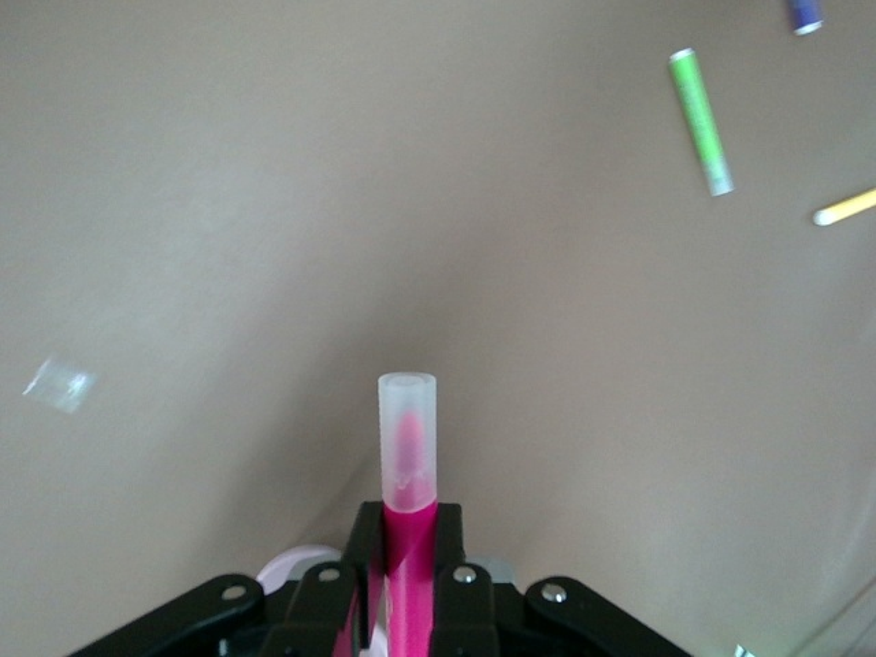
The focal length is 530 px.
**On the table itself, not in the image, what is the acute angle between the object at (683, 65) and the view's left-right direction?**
70°

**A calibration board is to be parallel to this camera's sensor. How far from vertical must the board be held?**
71°

